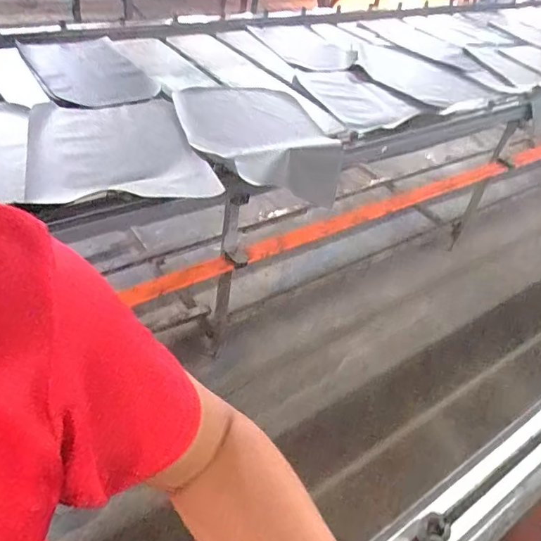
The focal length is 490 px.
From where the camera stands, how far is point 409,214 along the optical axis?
2.42 m

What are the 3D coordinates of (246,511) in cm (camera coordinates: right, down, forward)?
(-1.6, 16.2, 33.3)

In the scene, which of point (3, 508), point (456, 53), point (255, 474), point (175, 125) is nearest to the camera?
point (3, 508)

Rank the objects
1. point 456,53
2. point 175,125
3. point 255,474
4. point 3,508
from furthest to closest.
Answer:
point 456,53
point 175,125
point 255,474
point 3,508

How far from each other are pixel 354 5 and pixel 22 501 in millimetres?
2839

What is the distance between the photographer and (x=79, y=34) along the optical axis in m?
1.57

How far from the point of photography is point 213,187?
3.612 ft

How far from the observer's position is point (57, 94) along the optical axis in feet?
4.68

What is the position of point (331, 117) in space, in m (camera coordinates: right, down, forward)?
(0.190, -0.476, 1.534)

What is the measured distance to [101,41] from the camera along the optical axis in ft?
5.00

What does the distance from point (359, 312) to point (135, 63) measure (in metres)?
1.23

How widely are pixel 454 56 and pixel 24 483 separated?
7.324ft

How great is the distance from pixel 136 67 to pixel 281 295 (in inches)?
39.17

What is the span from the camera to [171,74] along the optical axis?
1.50 metres

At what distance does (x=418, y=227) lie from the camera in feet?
7.89

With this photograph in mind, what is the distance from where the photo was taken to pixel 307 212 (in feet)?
6.83

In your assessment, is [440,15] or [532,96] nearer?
[532,96]

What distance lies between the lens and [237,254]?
1338 mm

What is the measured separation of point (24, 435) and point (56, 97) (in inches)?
54.71

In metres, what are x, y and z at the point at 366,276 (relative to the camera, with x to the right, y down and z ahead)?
(0.404, 0.024, 2.086)

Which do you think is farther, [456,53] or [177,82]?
[456,53]

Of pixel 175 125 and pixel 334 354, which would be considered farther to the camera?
pixel 334 354

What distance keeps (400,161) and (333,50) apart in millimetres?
839
